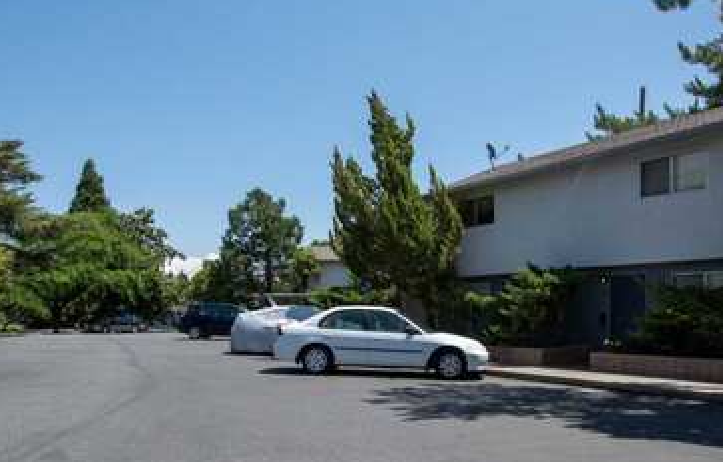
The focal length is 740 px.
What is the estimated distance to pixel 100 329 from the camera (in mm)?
48427

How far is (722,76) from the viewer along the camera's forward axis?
54.6ft

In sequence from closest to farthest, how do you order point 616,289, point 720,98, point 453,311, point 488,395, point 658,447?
point 658,447 → point 488,395 → point 616,289 → point 453,311 → point 720,98

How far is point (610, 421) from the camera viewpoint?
9.84 m

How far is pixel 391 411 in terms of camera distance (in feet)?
33.5

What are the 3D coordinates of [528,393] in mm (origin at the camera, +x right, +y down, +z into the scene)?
(3025, 2951, 13150)

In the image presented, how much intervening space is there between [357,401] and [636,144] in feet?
36.2

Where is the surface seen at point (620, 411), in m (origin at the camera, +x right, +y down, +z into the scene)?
(3.89, 2.72, 10.93)

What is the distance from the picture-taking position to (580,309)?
67.5 ft

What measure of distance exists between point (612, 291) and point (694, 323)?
4664 mm

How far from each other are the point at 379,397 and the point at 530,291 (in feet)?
26.7

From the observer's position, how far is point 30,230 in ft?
173

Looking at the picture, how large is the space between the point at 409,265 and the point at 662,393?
1086 centimetres

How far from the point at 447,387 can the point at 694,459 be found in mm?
6631

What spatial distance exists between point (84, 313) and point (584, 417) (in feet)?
146

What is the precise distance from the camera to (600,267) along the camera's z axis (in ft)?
65.4

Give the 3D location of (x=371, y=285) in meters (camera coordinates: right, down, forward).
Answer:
(0.36, 2.02, 26.54)

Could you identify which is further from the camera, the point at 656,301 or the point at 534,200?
the point at 534,200

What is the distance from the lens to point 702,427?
9.40 metres

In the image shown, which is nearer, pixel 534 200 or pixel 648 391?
pixel 648 391

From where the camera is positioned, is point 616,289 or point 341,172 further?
point 341,172

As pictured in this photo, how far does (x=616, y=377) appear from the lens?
595 inches

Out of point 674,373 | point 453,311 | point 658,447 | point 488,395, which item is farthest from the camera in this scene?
point 453,311
